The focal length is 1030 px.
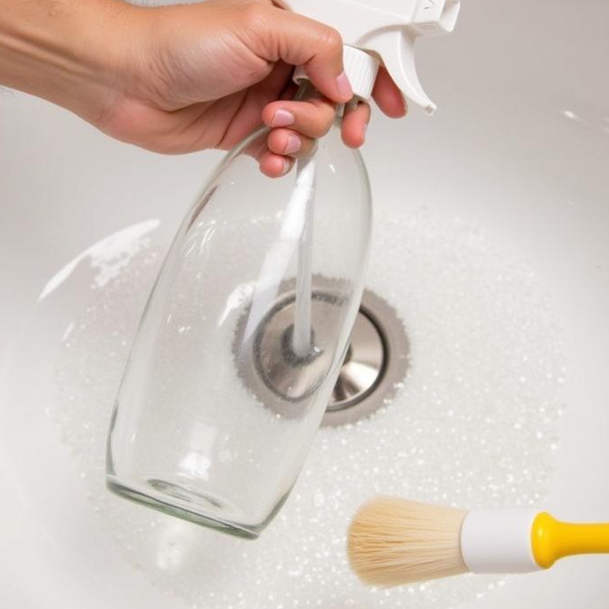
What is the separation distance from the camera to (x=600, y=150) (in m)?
0.58

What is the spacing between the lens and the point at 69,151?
60 centimetres

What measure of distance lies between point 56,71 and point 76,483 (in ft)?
0.69

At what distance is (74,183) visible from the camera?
0.61 m

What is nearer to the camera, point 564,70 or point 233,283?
point 233,283

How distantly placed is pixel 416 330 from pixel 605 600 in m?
0.20

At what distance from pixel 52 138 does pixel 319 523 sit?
264mm

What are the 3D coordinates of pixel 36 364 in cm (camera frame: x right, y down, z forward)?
(-15, 3, 58)

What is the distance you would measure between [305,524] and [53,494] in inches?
5.2

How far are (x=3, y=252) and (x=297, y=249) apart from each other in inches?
7.4

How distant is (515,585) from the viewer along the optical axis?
50cm

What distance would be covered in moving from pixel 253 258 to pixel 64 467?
0.16 meters

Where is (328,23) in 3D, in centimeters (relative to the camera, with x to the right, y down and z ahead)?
(1, -12, 45)

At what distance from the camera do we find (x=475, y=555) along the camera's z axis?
0.39m

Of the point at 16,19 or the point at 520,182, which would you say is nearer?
the point at 16,19

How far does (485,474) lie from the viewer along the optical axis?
1.78ft

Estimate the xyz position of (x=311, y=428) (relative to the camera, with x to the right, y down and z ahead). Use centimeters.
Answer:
(0, 6, 47)

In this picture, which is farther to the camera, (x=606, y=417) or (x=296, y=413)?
(x=606, y=417)

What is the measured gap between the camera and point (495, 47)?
59cm

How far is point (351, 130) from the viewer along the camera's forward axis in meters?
0.48

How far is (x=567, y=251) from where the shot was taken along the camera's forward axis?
605mm
